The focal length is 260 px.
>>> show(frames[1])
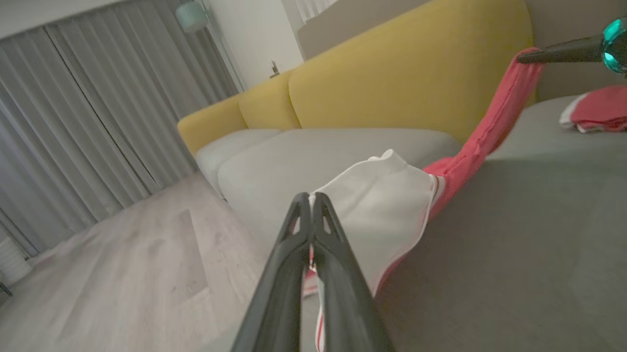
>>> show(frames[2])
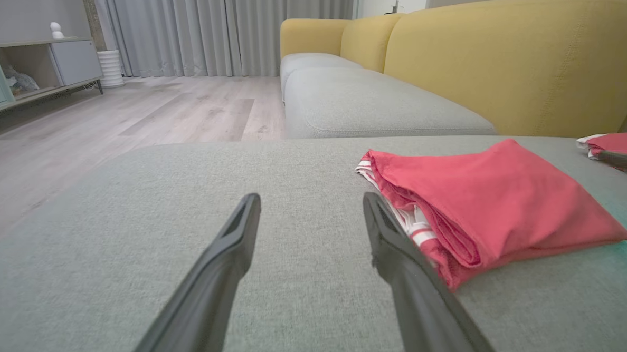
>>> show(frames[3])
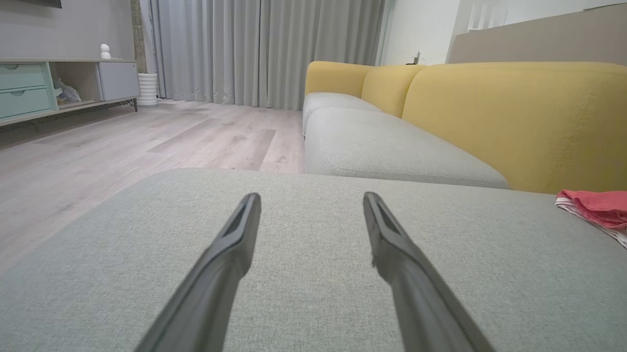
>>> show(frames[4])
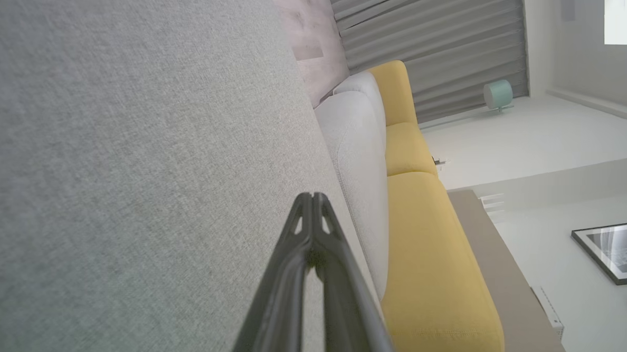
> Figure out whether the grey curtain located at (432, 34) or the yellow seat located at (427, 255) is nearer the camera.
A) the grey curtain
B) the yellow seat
B
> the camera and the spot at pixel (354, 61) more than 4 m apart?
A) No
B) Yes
A
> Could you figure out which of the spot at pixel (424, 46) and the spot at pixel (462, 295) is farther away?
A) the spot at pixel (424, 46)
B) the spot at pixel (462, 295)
A
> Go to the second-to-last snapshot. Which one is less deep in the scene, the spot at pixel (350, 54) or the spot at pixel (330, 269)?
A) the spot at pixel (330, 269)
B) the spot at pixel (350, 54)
A
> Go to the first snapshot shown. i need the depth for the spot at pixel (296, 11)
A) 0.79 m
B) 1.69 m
B
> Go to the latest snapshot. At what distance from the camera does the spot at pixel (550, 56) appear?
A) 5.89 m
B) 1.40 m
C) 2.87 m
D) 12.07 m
C
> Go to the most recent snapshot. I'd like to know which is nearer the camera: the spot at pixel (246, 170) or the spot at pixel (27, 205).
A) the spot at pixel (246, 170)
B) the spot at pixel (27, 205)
B
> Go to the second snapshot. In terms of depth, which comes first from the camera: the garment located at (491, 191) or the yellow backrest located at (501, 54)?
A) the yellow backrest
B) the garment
B
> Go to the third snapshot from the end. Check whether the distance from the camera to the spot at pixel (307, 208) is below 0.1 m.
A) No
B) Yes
A
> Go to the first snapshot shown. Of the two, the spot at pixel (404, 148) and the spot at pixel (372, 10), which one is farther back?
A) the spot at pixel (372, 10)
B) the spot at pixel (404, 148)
A
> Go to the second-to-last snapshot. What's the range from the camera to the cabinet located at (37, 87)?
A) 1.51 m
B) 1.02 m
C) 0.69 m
A
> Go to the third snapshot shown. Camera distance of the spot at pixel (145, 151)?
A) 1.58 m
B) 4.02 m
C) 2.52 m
A
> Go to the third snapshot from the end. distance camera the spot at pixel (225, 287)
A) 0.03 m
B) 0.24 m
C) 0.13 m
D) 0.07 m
D
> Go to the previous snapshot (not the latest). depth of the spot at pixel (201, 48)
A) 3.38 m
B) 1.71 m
A
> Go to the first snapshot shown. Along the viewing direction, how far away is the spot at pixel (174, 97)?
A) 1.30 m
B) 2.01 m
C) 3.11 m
C
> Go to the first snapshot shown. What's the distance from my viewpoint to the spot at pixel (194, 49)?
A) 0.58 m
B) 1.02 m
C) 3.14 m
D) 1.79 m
C
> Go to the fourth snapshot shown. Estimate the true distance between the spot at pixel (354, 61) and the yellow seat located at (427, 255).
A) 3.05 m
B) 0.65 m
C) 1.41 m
A
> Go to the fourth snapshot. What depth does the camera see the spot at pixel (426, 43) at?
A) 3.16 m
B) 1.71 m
A
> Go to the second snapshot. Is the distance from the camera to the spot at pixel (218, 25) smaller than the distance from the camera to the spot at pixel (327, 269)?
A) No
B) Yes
A
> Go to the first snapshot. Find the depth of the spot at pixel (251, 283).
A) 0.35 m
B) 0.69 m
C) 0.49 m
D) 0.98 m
D
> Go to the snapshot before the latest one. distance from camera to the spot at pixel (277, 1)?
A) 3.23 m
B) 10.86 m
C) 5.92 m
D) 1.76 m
A
